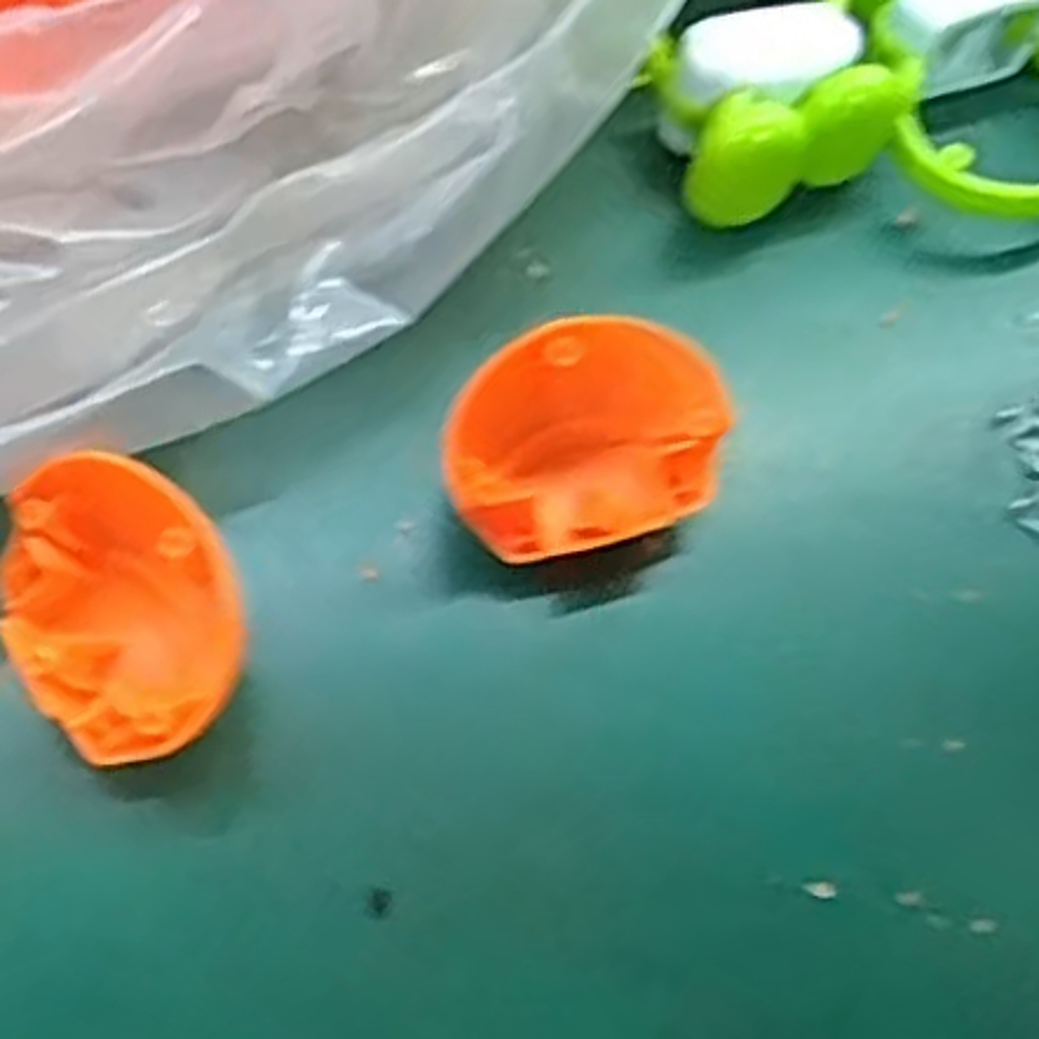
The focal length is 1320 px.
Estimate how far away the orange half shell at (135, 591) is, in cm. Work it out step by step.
Endpoints: (120, 455), (120, 768)
Physical size ≈ 9.4 cm
Size in the image = 768 - 455 = 313 px
Distance from the camera = focal length * physical size / size in the image = 1320 * 9.4 / 313 = 39.6 cm
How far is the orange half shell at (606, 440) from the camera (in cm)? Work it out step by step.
Endpoints: (442, 432), (729, 432)
Physical size ≈ 9.3 cm
Size in the image = 729 - 442 = 287 px
Distance from the camera = focal length * physical size / size in the image = 1320 * 9.3 / 287 = 42.8 cm
